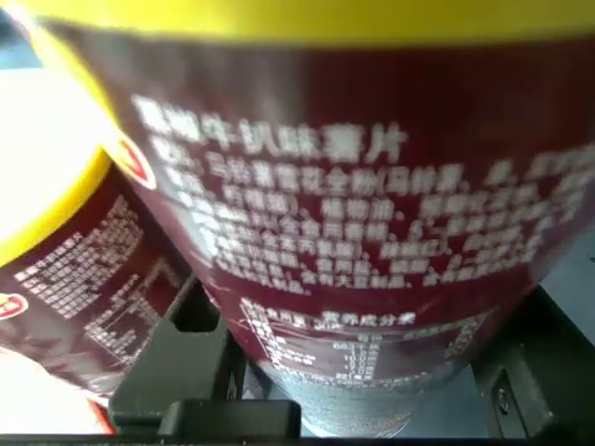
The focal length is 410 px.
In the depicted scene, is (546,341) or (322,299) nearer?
(322,299)

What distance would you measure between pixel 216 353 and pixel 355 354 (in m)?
0.030

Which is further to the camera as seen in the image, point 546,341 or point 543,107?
point 546,341

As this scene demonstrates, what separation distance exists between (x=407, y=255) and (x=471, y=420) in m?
0.216

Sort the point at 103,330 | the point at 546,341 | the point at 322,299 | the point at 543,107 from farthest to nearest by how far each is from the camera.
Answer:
the point at 103,330 > the point at 546,341 > the point at 322,299 > the point at 543,107

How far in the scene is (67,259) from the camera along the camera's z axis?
9.2 cm

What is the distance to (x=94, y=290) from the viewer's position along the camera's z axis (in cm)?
10.2

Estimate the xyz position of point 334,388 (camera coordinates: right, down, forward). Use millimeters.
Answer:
(7, 33, 81)

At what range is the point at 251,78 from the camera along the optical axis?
0.105 feet

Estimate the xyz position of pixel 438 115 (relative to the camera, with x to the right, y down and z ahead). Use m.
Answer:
(0.011, -0.009, 0.032)

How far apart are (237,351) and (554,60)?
7.8 cm

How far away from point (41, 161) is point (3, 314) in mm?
33

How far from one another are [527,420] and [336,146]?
6.8cm

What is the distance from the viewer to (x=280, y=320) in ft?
0.200

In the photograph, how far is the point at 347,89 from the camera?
0.031m

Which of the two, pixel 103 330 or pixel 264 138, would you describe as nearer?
pixel 264 138

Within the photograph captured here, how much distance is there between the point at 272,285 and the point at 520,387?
0.056m

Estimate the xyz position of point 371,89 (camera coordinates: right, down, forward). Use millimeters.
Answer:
(6, -10, 31)

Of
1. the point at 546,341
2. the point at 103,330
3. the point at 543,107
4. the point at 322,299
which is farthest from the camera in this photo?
the point at 103,330

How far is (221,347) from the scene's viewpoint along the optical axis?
0.082m

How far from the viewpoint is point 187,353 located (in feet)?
0.263

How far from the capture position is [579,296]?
0.239 m

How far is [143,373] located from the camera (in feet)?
0.250
